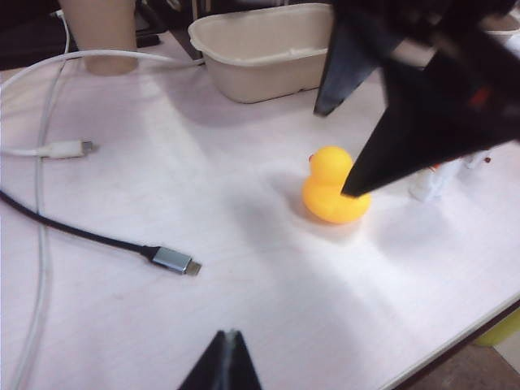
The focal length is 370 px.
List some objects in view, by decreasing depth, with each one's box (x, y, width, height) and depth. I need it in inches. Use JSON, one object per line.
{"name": "brown paper cup", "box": [59, 0, 78, 76], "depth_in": 13.3}
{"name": "white USB cable", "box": [0, 140, 93, 18], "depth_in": 11.1}
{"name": "small white bottle", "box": [409, 158, 53, 44], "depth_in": 10.6}
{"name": "white USB cable", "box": [10, 12, 60, 378], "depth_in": 7.0}

